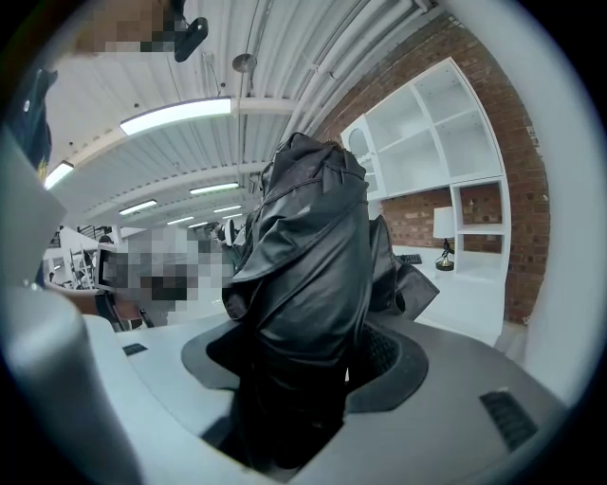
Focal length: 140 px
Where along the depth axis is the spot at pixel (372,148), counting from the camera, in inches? It's about 33.8in away.
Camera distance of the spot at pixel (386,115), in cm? 77.2cm, roughly.
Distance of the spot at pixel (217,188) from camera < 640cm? yes
